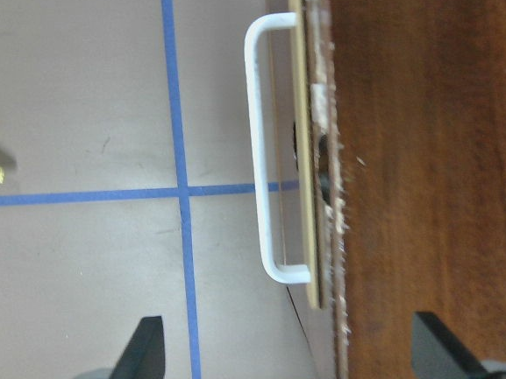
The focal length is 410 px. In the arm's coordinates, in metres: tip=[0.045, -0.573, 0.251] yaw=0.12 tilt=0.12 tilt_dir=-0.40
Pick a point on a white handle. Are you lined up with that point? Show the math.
White handle: at (287, 274)
Where the gripper would land: (257, 240)
Gap right in the image: about 0.017 m
Gap up in the image: about -0.022 m
Image right, in the arm's axes = (cos(yaw), sin(yaw)) = (cos(0.12), sin(0.12)) = (0.993, 0.120)
Image up, in the arm's axes = (-sin(yaw), cos(yaw)) = (-0.120, 0.993)
Move = gap right * image right + gap up * image up = 0.017 * (0.993, 0.120) + (-0.022) * (-0.120, 0.993) = (0.020, -0.020) m
Target = tip + move = (0.045, -0.573) + (0.020, -0.020) = (0.065, -0.593) m
Distance to move = sqrt(0.020^2 + (-0.020)^2) = 0.028 m
Lined up (within 0.02 m)? 0.028 >= 0.02, so no
